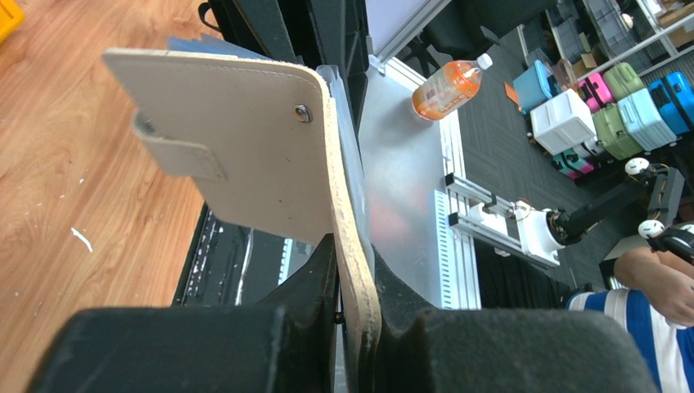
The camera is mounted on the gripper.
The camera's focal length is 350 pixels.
**Question:** Robot, how far are your fingertips from the beige cover at [220, 131], in centimeters?
**Answer:** about 6.8 cm

